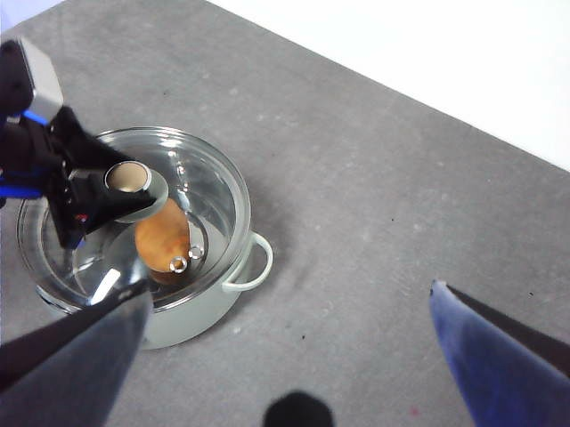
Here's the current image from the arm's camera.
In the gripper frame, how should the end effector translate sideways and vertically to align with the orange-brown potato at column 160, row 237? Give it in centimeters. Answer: The gripper should go 14.8 centimeters to the left and 11.9 centimeters down.
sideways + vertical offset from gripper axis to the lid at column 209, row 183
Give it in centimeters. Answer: Aligning the claw with the lid at column 209, row 183 in the gripper's own frame takes 10.2 centimeters to the left and 7.6 centimeters down.
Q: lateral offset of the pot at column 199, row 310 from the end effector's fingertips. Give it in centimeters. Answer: It comes to 9.8 centimeters to the left.
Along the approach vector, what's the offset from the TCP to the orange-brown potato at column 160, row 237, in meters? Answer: 0.298 meters ahead.
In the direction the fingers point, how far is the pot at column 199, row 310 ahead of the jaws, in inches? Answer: That'd be 9.8 inches.
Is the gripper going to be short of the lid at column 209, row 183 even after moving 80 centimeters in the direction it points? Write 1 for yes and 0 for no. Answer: 0
